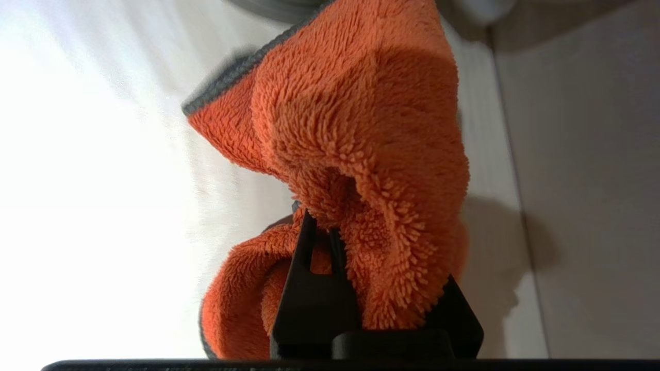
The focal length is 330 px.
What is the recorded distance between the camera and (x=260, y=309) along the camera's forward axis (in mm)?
123

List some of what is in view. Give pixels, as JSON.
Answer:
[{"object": "cloth", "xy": [361, 129]}]

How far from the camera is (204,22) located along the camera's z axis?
0.534 feet

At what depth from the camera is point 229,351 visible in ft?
0.401
